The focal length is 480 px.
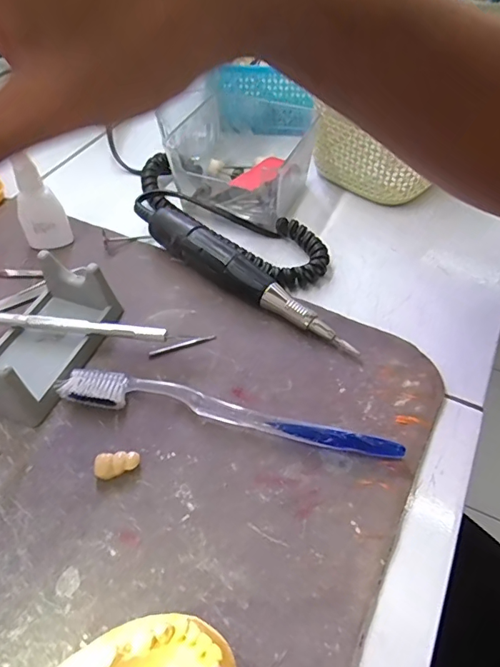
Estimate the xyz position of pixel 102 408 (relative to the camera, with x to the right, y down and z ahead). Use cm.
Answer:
(-8.4, 4.3, 27.5)

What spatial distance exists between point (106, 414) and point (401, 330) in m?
0.191

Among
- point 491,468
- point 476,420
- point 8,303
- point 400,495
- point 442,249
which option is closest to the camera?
point 400,495

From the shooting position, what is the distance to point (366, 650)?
201 millimetres

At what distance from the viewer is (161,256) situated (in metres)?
0.362

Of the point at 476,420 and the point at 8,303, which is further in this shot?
the point at 8,303

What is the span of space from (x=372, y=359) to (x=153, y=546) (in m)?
0.163

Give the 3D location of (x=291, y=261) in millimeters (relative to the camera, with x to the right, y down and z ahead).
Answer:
(32, -56, 374)

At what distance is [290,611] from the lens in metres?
0.209

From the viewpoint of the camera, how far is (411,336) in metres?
0.310

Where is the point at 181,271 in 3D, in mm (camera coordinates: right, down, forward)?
(-50, -46, 351)

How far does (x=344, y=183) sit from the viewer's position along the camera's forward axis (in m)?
0.407

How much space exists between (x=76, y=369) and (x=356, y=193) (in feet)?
0.881

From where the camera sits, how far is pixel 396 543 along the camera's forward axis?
0.228 metres

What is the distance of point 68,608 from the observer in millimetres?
211

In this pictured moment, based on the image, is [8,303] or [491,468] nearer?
[8,303]

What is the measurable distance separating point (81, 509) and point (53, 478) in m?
0.024

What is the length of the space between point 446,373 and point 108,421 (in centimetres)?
20.3

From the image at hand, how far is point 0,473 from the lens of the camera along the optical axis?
0.252m

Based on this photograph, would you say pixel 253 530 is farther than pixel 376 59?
Yes

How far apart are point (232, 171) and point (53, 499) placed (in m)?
0.295

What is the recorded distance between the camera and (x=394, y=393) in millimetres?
283

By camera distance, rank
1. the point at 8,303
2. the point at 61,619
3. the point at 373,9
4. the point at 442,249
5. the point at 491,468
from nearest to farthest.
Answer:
the point at 373,9 → the point at 61,619 → the point at 8,303 → the point at 442,249 → the point at 491,468
